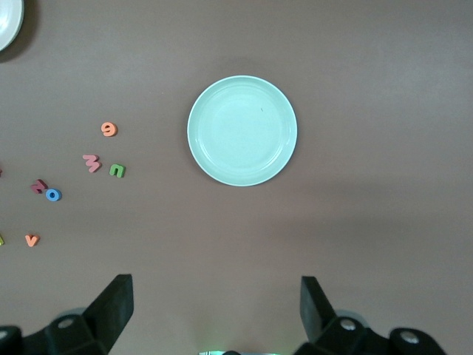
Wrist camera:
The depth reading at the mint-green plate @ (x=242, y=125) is 53.6 cm.
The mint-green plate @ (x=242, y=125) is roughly 19.7 cm across.
